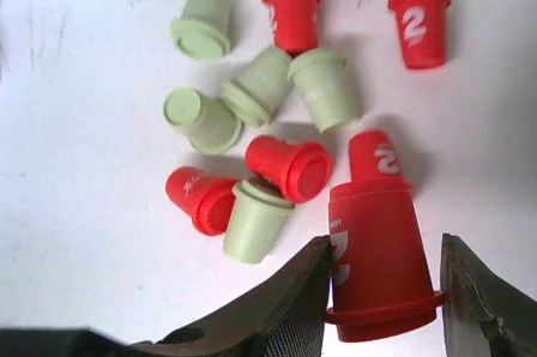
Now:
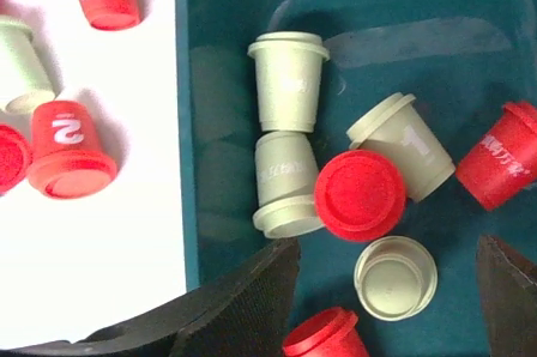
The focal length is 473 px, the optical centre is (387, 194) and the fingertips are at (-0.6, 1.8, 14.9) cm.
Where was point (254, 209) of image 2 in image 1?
out of view
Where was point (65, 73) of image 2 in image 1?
[367, 102]
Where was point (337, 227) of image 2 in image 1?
out of view
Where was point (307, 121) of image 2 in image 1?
out of view
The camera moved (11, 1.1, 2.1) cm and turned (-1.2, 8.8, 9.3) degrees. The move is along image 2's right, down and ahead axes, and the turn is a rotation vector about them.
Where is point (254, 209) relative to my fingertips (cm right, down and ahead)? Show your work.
Match in image 1: out of view, so can't triangulate
Depth by eye ≈ 21.4 cm
Right of the camera = (x − centre x) × depth ÷ focal length = (254 − 387) × 21.4 ÷ 473 = -6.0 cm
Down from the camera = (y − centre y) × depth ÷ focal length = (209 − 194) × 21.4 ÷ 473 = 0.7 cm
From the fingertips = (right, down, depth) − fingertips = (-6.0, 0.7, 21.4) − (-0.6, 1.8, 14.9) = (-5.4, -1.1, 6.5) cm
Between the fingers? no
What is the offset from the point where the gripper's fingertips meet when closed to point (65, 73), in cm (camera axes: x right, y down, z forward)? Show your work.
Match in image 1: (367, 102)
Lens distortion: small
Without the rotation = (367, 102) rotated by (1.2, -8.8, -9.3) degrees = (277, 100)
Shift in x = 277 − 65 = 212 px
Pixels from centre = 277 − 387 = -110 px
Depth = (focal length × move right − pixels from centre × move ahead) ÷ shift = (473 × 11 − (-110) × 2.1) ÷ 212 = (5203 − (-231)) ÷ 212 = 5434 ÷ 212 = 25.6 cm
Right of the camera ≈ -17.7 cm
Down from the camera ≈ -6.7 cm
From the fingertips = (right, down, depth) − fingertips = (-17.7, -6.7, 25.6) − (-0.6, 1.8, 14.9) = (-17.1, -8.5, 10.7) cm
Between the fingers? no
